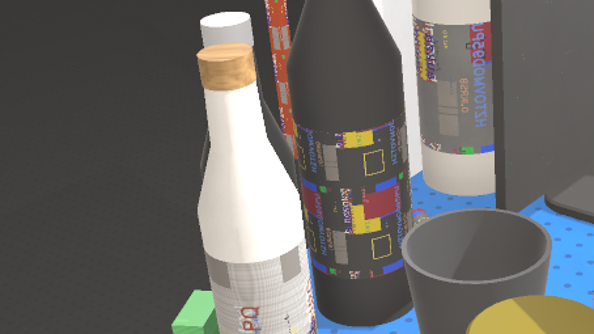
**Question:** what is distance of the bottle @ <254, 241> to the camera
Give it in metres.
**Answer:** 0.562

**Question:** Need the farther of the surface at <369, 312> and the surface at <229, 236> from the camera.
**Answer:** surface at <369, 312>

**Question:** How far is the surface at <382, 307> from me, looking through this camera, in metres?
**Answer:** 0.690

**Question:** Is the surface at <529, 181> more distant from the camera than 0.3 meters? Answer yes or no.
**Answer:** yes

